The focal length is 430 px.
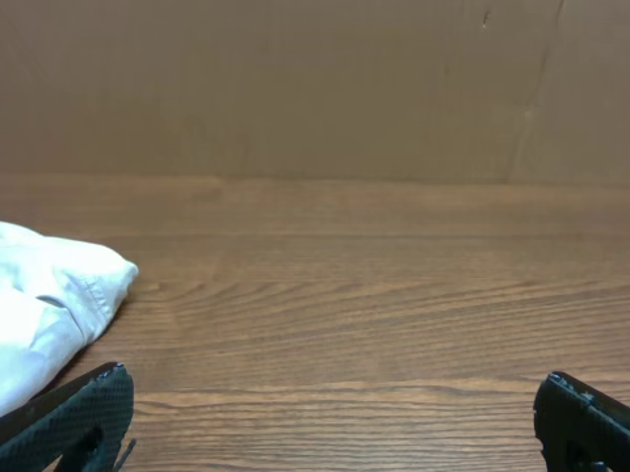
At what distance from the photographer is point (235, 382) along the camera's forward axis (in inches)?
11.86

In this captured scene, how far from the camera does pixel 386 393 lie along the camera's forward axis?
29.7 cm

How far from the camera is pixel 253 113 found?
56.4 centimetres

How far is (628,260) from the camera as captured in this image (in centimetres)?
47.1

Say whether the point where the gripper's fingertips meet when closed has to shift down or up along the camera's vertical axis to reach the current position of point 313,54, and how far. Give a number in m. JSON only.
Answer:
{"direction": "up", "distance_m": 0.260}

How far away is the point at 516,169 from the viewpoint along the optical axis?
0.64 m

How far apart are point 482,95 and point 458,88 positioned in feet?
0.12

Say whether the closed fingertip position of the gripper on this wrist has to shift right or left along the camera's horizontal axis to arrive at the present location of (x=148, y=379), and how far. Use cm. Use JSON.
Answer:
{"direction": "left", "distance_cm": 11.8}

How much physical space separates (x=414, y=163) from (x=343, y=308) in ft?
1.06

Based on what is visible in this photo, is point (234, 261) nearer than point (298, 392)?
No

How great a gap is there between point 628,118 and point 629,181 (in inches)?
4.47

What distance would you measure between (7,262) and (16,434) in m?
0.30

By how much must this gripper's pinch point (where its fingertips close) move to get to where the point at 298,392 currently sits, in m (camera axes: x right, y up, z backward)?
(-0.015, -0.075, -0.200)

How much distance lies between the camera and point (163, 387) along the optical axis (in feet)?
0.97

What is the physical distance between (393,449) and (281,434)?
0.230 feet

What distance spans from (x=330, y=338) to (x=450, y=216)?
0.28m

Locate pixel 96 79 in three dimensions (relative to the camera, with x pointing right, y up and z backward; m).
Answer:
(-0.264, 0.190, -0.528)

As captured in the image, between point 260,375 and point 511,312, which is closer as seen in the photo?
point 260,375

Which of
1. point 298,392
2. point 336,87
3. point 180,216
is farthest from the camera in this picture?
point 336,87

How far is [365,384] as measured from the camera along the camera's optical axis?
0.30 meters

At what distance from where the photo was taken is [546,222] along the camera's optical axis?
54.2 cm

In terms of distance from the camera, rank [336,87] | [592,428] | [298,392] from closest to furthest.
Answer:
1. [592,428]
2. [298,392]
3. [336,87]

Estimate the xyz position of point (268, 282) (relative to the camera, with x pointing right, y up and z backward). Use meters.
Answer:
(-0.043, -0.044, -0.403)

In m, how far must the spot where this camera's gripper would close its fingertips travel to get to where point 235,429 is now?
0.20

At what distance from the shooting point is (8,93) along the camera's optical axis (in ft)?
1.74

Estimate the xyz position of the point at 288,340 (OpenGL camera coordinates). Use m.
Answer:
(-0.021, -0.083, -0.339)

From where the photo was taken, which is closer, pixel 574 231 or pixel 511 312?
pixel 511 312
